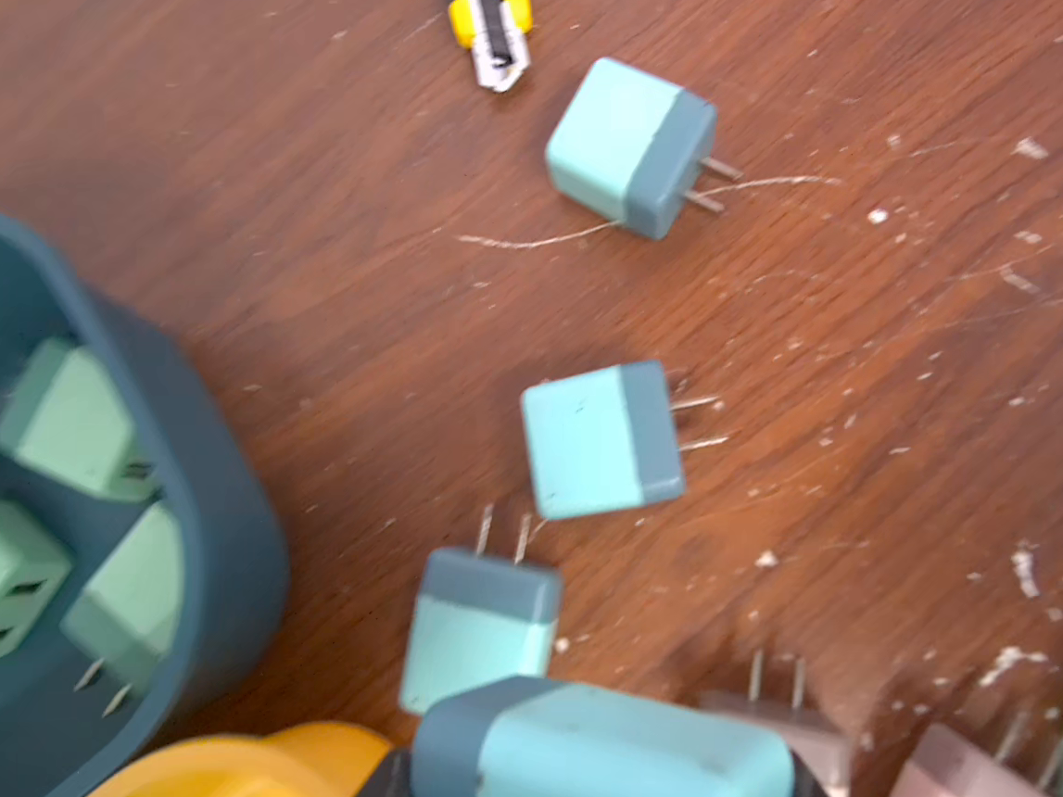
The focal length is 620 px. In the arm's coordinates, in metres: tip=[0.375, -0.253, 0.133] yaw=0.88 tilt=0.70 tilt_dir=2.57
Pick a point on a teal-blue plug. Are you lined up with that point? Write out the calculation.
Teal-blue plug: at (607, 795)
Where the gripper would land if it went straight down: (583, 761)
Offset right in the picture ≈ 0.006 m
Offset up in the picture ≈ 0.007 m (as if seen from straight overhead; perspective puts the point's pixel below the landing spot)
Picture right, in the arm's axes = (cos(yaw), sin(yaw)) = (cos(0.88), sin(0.88)) = (0.637, 0.771)
Picture up, in the arm's axes = (-sin(yaw), cos(yaw)) = (-0.771, 0.637)
Move = offset right × picture right + offset up × picture up = 0.006 × (0.637, 0.771) + 0.007 × (-0.771, 0.637) = (-0.002, 0.009) m
New position = tip + move = (0.375, -0.253) + (-0.002, 0.009) = (0.373, -0.244) m
Length of the move = √((-0.002)² + 0.009²) = 0.009 m
Lined up (within 0.02 m)? 0.009 < 0.02, so yes
